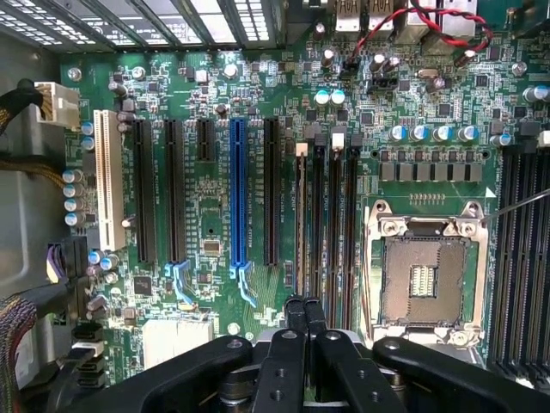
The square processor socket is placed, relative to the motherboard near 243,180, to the right in this shot.
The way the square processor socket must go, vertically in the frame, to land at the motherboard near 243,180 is up.
